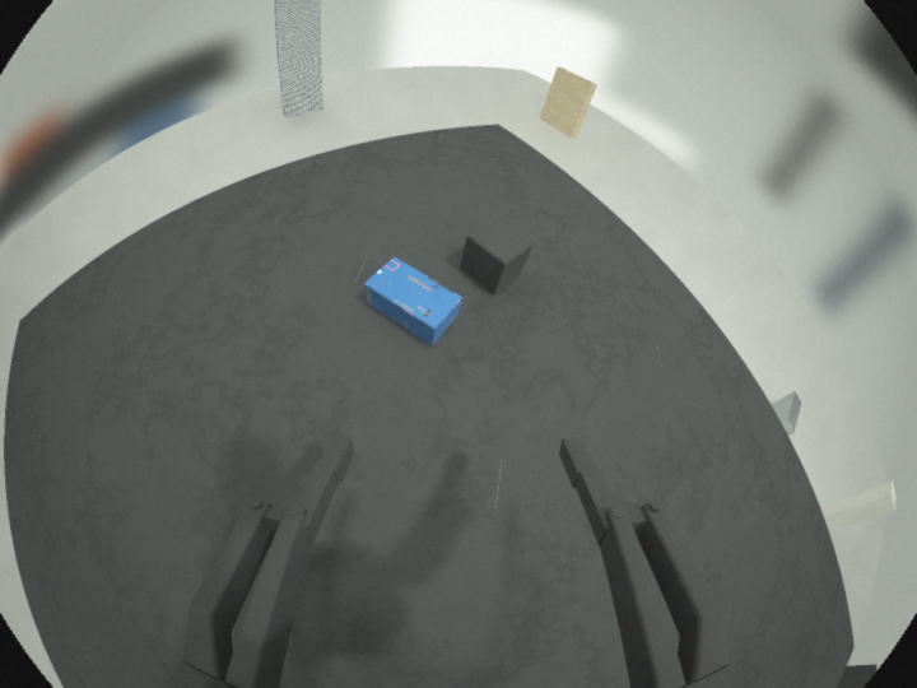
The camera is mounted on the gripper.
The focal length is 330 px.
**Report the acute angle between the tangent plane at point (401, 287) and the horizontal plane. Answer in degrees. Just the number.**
0

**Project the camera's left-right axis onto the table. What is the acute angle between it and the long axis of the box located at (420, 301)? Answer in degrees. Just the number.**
33

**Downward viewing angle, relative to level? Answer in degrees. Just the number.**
59

